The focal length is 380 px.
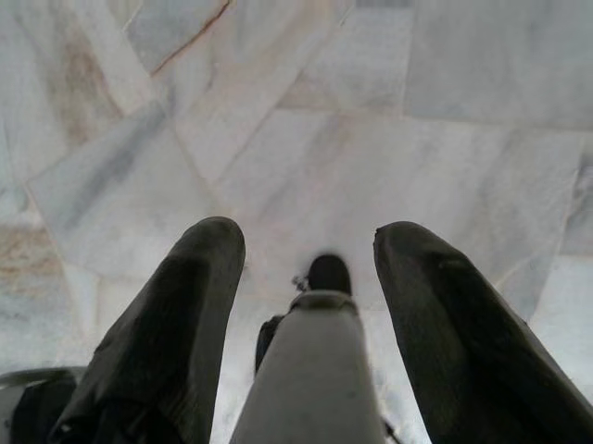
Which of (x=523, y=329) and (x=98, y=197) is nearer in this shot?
(x=523, y=329)

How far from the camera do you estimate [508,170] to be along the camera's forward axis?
613 millimetres

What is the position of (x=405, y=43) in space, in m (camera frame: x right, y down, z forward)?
(0.186, -0.291, 0.635)

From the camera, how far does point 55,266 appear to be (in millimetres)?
714

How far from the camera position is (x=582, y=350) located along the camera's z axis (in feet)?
1.972

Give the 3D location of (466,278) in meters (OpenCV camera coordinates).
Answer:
(0.031, 0.011, 0.067)

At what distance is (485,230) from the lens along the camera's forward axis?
2.027 feet

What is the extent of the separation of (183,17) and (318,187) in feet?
1.310

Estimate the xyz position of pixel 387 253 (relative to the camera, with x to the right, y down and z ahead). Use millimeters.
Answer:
(23, 10, 94)

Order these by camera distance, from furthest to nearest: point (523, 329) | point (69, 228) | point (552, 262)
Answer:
point (69, 228) → point (552, 262) → point (523, 329)

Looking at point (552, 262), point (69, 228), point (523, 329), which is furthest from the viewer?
point (69, 228)

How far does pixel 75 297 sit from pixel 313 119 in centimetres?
55.4

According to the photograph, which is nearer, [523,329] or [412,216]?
[523,329]

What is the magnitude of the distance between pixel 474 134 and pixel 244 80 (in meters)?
0.406

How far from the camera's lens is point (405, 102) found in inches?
24.95

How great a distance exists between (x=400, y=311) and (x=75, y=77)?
82.3 centimetres

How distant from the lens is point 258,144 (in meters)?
0.665

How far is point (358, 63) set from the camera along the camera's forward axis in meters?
0.645

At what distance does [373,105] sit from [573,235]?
38.5 centimetres

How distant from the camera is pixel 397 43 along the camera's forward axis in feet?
2.089

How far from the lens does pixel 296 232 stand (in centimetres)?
65.3

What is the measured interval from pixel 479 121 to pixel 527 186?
132 millimetres
